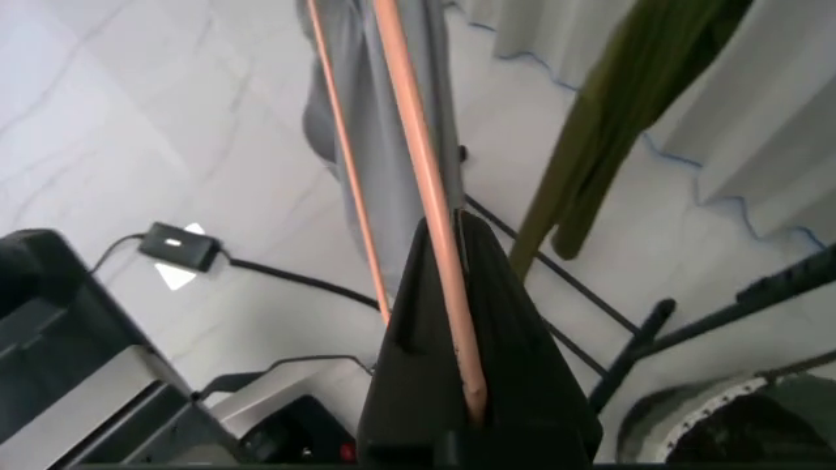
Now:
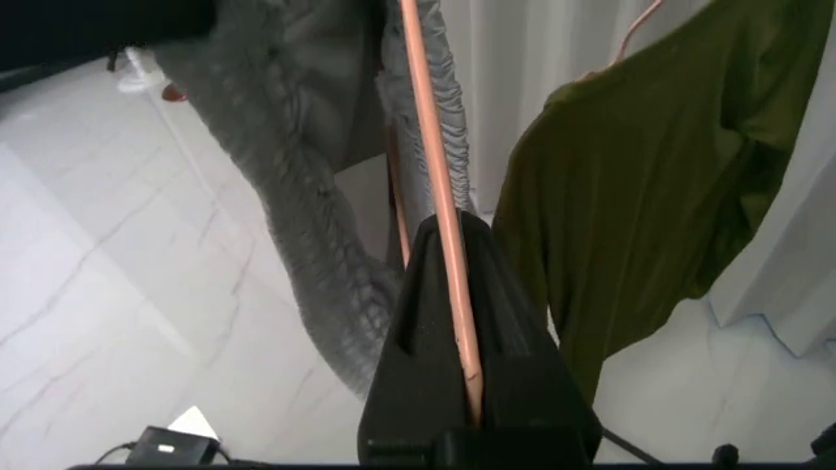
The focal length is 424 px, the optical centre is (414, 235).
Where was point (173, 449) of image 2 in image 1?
[179, 244]
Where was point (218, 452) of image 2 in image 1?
[221, 251]
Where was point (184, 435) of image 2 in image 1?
[189, 233]
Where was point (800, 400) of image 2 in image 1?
[744, 274]
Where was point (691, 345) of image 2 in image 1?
[667, 216]
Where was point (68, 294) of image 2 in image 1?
[61, 90]
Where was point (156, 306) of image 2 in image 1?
[153, 113]
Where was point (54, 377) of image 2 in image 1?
[59, 170]
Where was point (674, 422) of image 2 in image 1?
[630, 278]
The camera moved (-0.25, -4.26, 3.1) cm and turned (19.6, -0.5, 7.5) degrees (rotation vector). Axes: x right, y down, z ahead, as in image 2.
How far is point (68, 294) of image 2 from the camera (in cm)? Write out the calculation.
Same point in image 1: (61, 90)
Lens distortion: small
Corrected for the turn = (61, 90) rotated by (-19.6, 0.5, -7.5) degrees = (74, 285)
Parallax in y = 285 - 294 = -9 px, too small to triangulate
Estimated depth ≈ 161.0 cm
